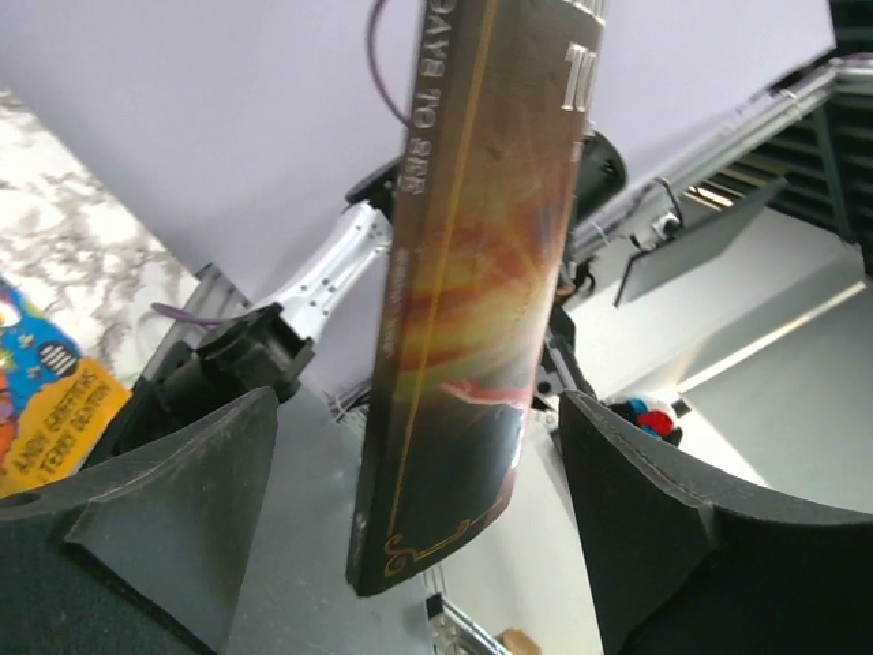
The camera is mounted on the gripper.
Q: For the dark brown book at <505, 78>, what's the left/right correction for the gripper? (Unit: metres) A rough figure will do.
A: right by 0.02 metres
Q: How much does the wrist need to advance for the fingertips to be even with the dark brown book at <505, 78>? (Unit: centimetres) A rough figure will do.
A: 2 centimetres
